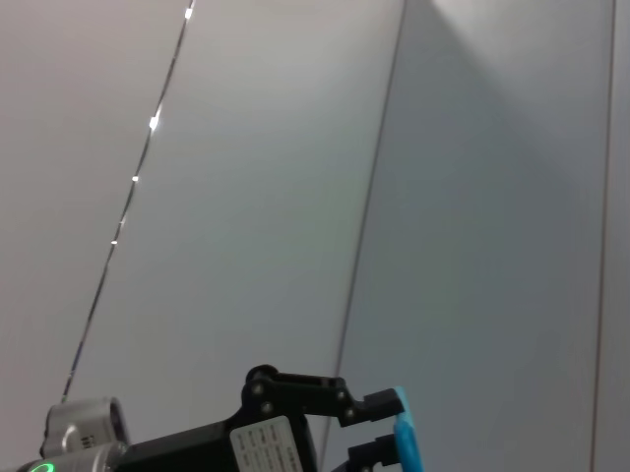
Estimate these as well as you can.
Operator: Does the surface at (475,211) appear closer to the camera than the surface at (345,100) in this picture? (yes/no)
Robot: yes
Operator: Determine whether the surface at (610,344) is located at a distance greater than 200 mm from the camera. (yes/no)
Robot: yes
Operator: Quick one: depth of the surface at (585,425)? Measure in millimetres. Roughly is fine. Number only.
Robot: 550
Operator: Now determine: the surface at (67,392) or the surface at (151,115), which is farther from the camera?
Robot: surface at (151,115)
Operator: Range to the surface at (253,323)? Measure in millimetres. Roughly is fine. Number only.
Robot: 843
